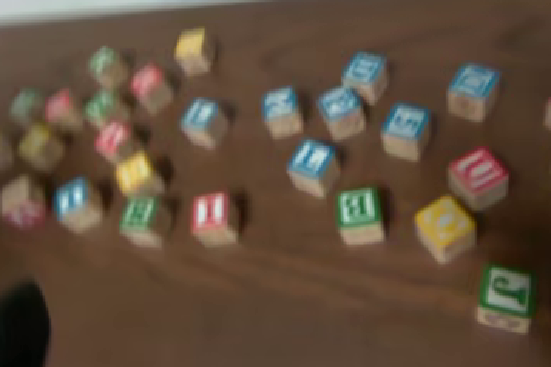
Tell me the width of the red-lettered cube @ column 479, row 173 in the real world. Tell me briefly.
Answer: It measures about 1.5 inches.
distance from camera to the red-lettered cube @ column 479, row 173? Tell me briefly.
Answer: Somewhere near 14.2 inches.
